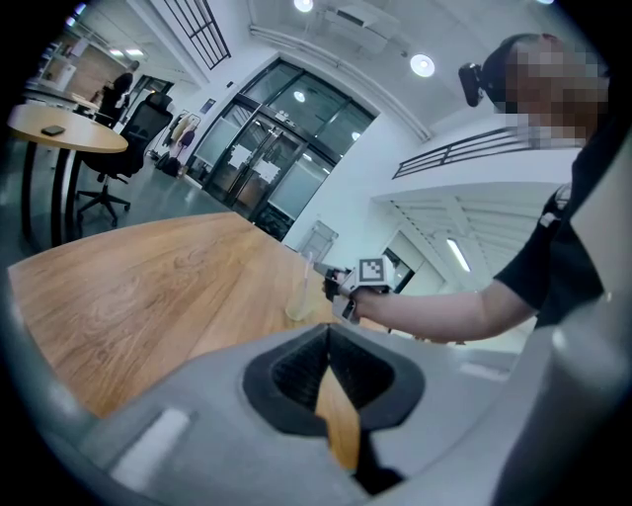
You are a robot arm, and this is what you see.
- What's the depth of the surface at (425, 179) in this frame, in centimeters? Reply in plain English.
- The z-distance from the camera to the surface at (425, 179) is 187.5 cm.
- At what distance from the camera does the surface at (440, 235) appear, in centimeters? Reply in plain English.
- Looking through the camera, the surface at (440, 235) is about 292.3 cm away.
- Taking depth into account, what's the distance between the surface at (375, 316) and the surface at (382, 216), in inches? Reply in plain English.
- The 3D distance between the surface at (375, 316) and the surface at (382, 216) comes to 144.5 in.
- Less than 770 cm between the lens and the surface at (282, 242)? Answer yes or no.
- Yes.
